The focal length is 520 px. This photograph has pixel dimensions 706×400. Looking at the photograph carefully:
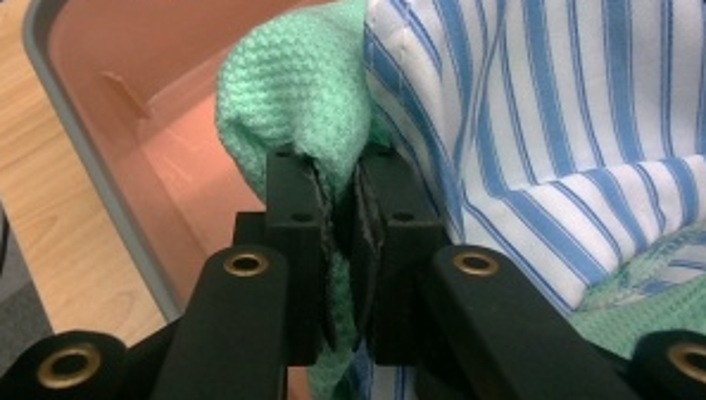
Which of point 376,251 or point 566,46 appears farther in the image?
point 566,46

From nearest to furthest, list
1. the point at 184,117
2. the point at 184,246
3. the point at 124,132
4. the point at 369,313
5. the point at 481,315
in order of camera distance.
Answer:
the point at 481,315, the point at 369,313, the point at 184,246, the point at 124,132, the point at 184,117

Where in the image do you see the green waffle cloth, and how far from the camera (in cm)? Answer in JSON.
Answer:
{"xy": [288, 75], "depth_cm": 10.1}

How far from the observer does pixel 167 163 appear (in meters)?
0.260

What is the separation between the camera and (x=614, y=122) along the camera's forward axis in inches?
4.33

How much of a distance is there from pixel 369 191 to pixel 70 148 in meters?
0.245

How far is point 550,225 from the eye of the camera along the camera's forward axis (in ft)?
0.338

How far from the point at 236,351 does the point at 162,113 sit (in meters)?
0.242

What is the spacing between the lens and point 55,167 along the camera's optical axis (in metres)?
0.269

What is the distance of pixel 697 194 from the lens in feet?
0.401

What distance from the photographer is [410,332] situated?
86 millimetres

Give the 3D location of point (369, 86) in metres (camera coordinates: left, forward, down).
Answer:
(-0.003, 0.099, -0.022)

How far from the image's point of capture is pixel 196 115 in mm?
270

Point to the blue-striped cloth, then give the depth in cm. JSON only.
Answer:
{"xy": [559, 86], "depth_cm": 10.8}

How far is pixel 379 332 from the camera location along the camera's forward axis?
0.281 feet

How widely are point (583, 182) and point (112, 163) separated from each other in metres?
0.153

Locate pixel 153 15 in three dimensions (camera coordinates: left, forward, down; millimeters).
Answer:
(99, 243, -91)

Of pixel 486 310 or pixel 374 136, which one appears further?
pixel 374 136
